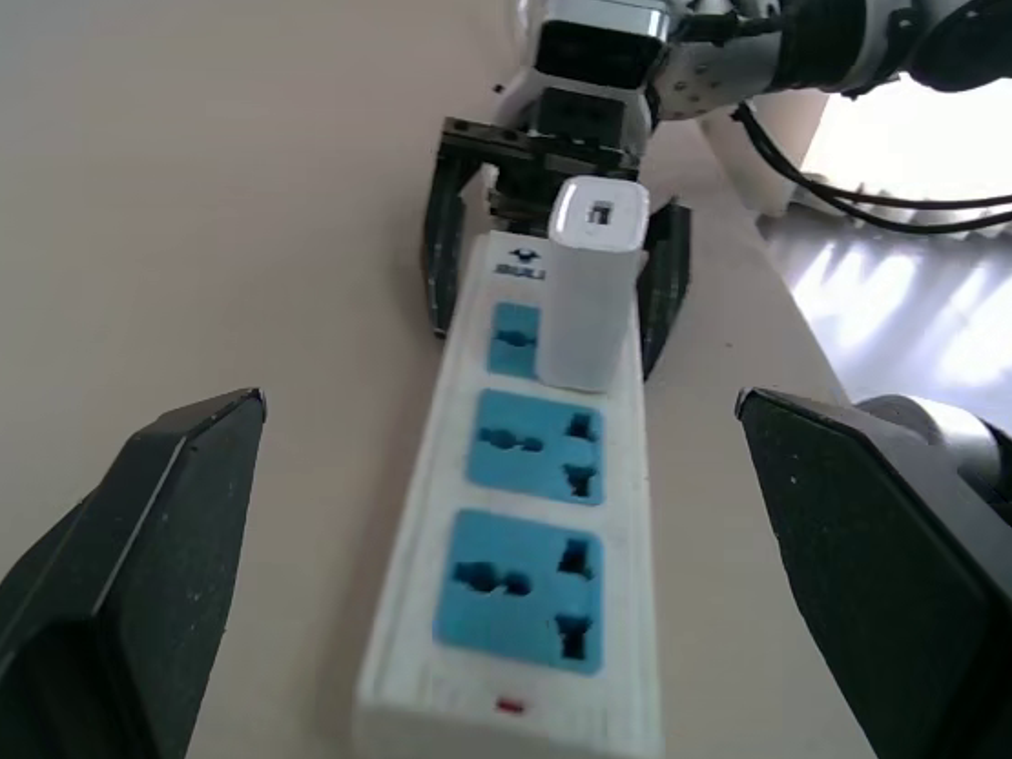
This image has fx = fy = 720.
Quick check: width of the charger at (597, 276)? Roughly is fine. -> 2 centimetres.
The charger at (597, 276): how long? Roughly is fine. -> 6 centimetres.
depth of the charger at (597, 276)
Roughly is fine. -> 17 centimetres.
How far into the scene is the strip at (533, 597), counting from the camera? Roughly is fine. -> 15 centimetres.
